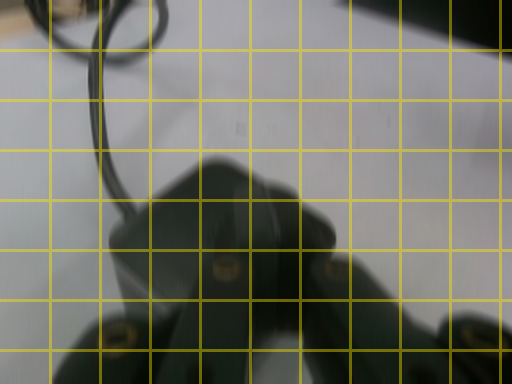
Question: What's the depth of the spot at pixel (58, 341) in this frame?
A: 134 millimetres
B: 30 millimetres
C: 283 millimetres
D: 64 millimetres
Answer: A

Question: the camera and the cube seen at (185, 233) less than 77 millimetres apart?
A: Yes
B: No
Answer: B

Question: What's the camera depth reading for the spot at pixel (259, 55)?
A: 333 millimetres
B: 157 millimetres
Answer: A

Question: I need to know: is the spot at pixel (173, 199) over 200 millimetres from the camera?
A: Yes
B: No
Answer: B

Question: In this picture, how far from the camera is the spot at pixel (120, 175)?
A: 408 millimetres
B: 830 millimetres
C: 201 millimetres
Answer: C

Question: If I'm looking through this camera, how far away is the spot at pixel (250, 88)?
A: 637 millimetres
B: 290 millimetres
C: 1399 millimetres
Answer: B

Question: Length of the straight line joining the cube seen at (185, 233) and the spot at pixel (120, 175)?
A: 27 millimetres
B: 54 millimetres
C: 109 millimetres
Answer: C

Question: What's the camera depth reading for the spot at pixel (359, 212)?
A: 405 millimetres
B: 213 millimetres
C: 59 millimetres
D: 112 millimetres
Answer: B

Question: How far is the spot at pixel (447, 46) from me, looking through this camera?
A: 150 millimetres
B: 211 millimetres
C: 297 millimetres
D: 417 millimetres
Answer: D

